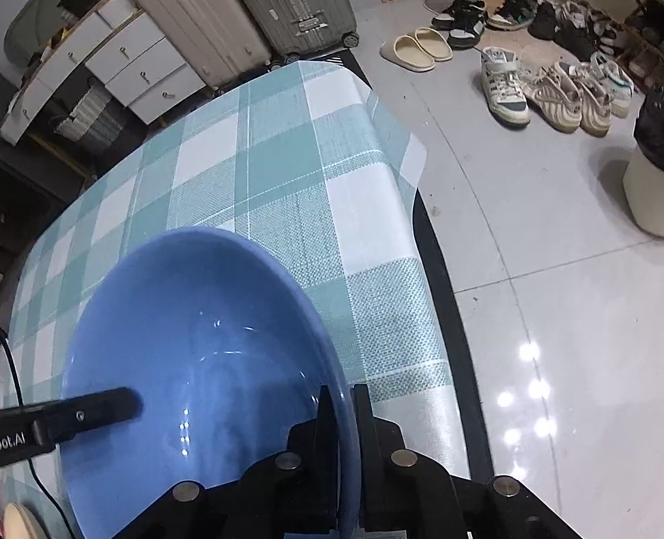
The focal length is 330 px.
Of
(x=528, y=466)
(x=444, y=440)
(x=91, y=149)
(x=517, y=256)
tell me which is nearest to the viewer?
(x=444, y=440)

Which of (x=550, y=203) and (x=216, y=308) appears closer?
(x=216, y=308)

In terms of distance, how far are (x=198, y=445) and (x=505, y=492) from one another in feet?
0.560

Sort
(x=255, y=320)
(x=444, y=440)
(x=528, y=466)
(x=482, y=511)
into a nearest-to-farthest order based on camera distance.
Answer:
(x=482, y=511) → (x=444, y=440) → (x=255, y=320) → (x=528, y=466)

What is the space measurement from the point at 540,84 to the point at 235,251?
3.071 feet

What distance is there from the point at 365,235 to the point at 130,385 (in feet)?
0.553

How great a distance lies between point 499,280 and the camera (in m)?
0.589

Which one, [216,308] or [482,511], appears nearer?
[482,511]

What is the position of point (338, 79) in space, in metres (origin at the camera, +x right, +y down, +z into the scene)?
(0.005, -0.183, 0.279)

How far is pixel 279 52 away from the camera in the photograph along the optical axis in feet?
3.640

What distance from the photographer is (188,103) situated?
1.283m

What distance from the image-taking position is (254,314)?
0.160 metres

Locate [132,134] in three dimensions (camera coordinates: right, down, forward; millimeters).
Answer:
(-985, -710, 1331)

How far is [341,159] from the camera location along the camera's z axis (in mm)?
231

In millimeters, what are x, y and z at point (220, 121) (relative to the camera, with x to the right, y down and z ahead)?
(-119, -163, 317)

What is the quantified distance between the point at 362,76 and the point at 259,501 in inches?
46.67

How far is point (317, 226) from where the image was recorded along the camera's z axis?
0.212 meters

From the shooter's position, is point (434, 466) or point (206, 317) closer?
point (434, 466)

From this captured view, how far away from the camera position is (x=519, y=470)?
0.434m

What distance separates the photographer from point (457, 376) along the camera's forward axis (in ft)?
1.779

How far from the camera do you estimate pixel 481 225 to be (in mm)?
648

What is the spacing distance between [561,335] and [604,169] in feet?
1.536

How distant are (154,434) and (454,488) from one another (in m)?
0.174
